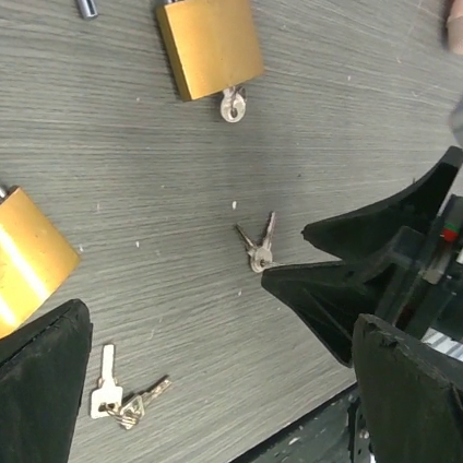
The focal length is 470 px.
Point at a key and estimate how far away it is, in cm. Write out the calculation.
Location: (107, 393)
Opposite edges: (106, 344), (106, 416)
Span in the image = 416 - 344 = 72 px
Real span ~ 4.0 cm
Depth = focal length * real span / span in the image = 470 * 4.0 / 72 = 26.1 cm
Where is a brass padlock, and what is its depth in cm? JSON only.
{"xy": [206, 26], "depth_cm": 26.0}
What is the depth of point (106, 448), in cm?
26.8
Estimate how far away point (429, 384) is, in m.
0.093
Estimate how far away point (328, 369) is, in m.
0.437
